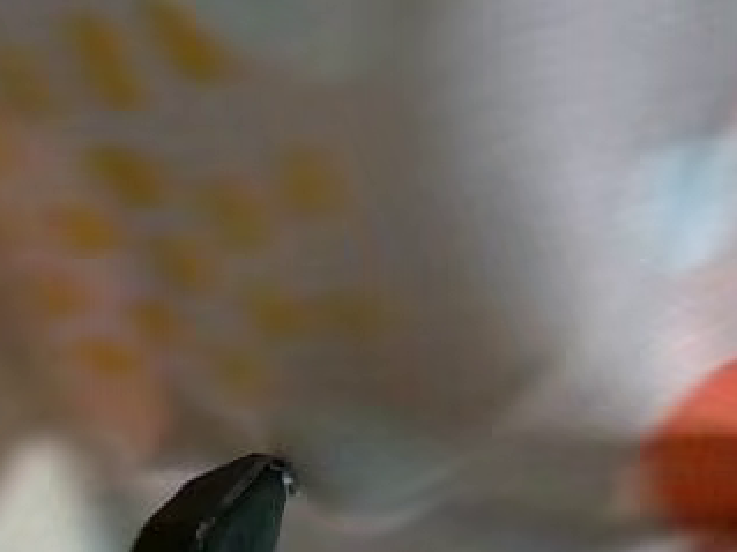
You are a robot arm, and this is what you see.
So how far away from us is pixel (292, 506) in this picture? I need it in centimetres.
about 11.2 cm

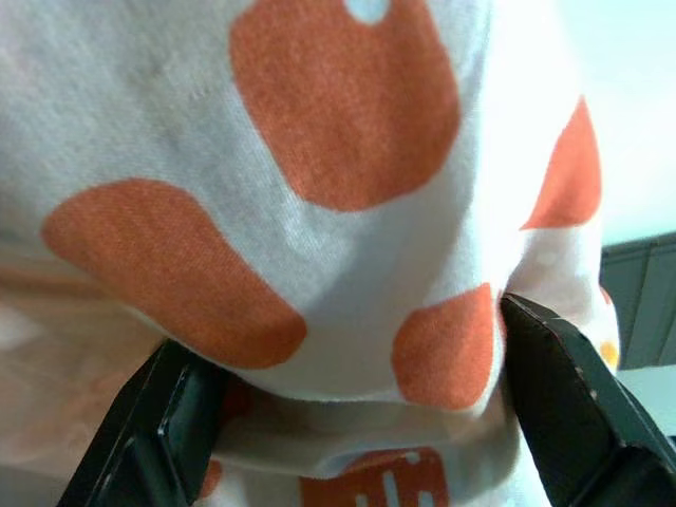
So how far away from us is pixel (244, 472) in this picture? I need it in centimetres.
about 9.2 cm

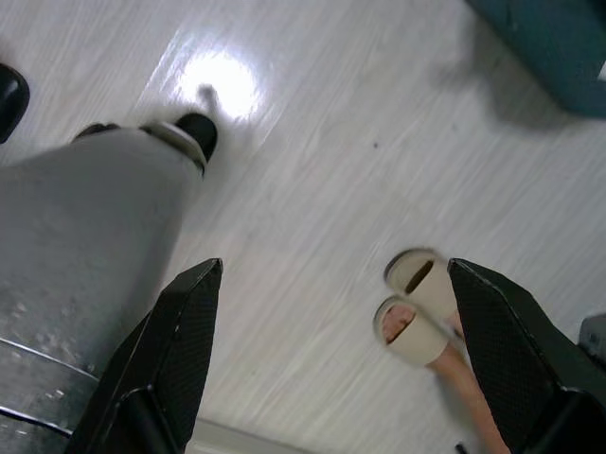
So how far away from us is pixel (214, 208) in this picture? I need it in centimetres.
about 61.3 cm

